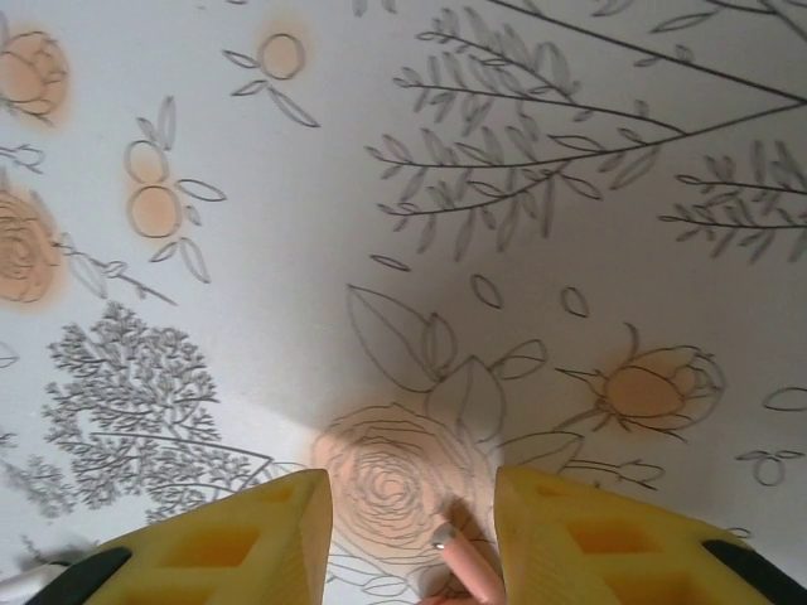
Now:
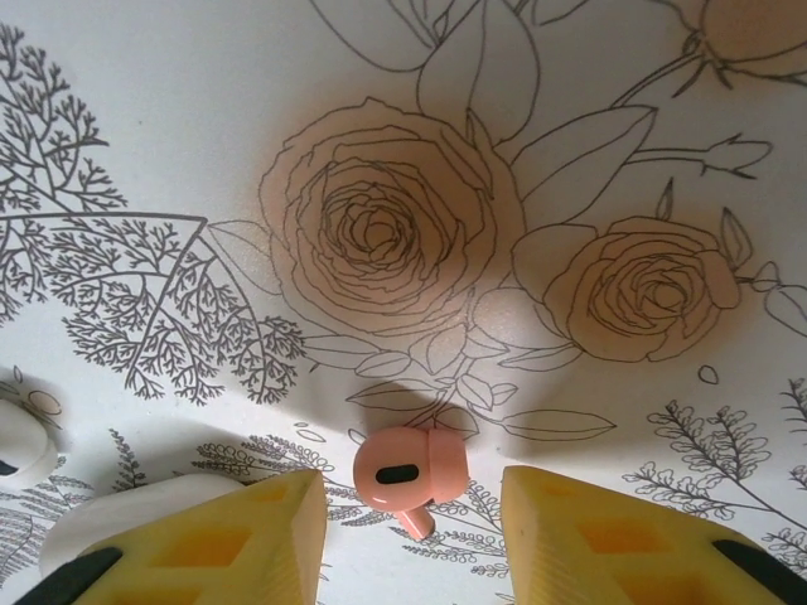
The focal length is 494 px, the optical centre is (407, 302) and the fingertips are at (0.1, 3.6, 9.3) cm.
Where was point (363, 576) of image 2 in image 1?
out of view
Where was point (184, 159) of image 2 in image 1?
[266, 419]
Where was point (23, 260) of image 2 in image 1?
[135, 464]
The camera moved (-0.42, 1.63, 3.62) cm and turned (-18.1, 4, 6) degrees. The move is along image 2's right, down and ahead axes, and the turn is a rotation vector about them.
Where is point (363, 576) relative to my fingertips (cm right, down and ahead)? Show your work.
Same point in image 1: out of view, so can't triangulate
Depth ≈ 13.2 cm
Right of the camera = (x − centre x) × depth / focal length = (363 − 407) × 13.2 / 494 = -1.2 cm
Down from the camera = (y − centre y) × depth / focal length = (576 − 302) × 13.2 / 494 = 7.3 cm
From the fingertips = (right, down, depth) − fingertips = (-1.2, 7.3, 13.2) − (0.1, 3.6, 9.3) = (-1.3, 3.7, 3.9) cm
Between the fingers? no
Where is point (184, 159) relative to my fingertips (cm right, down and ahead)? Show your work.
Same point in image 1: (266, 419)
Lens distortion: small
Corrected for the turn = (266, 419) rotated by (18.1, -4, -6) degrees = (237, 278)
Parallax in y = 278 − 159 = 119 px
Pixels from centre = 278 − 302 = -24 px
Depth = (focal length × move down − pixels from centre × move ahead) / parallax = (494 × 1.63 − (-24) × 3.62) / 119 = (805.22 − (-86.88)) / 119 = 892.1 / 119 = 7.5 cm
Right of the camera = (x − centre x) × depth / focal length = (184 − 407) × 7.5 / 494 = -3.4 cm
Down from the camera = (y − centre y) × depth / focal length = (159 − 302) × 7.5 / 494 = -2.2 cm
From the fingertips = (right, down, depth) − fingertips = (-3.4, -2.2, 7.5) − (0.1, 3.6, 9.3) = (-3.5, -5.8, -1.8) cm
Between the fingers? no
